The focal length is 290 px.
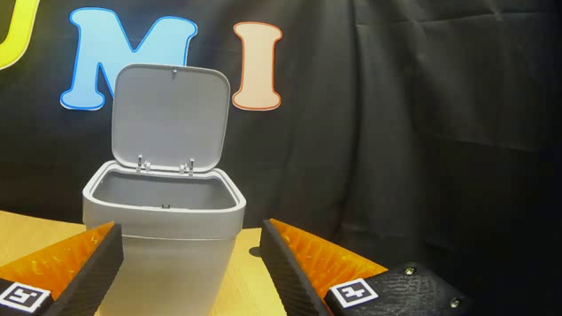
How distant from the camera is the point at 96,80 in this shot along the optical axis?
0.552 meters

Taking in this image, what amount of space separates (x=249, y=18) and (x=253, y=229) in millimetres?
762

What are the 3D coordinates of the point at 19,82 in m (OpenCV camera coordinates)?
(-0.628, -0.185, 0.440)

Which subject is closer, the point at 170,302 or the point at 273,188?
the point at 170,302

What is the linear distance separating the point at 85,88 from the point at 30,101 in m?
0.157

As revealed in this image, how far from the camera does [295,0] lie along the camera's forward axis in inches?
32.36

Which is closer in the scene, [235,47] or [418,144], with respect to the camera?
[235,47]

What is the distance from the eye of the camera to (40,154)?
51.7cm

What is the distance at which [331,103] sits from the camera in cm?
93.2

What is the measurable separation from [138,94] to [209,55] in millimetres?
381

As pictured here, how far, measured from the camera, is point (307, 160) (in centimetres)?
93.1

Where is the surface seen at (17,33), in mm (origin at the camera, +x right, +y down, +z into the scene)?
(-635, -331, 391)

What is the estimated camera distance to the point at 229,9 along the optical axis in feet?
2.324

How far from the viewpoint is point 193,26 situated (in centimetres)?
66.2

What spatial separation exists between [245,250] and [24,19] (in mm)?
939

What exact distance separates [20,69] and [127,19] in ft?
1.091

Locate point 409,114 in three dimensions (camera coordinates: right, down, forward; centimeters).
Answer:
(44.0, -13.6, 87.0)

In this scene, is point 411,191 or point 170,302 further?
point 411,191

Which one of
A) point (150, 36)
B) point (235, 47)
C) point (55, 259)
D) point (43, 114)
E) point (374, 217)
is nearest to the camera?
point (55, 259)

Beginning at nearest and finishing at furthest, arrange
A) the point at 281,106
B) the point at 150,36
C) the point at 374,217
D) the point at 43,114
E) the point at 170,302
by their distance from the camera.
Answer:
the point at 170,302 → the point at 43,114 → the point at 150,36 → the point at 281,106 → the point at 374,217

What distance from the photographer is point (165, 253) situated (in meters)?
0.310

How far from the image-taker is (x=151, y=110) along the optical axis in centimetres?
41.2

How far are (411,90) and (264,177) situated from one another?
582mm
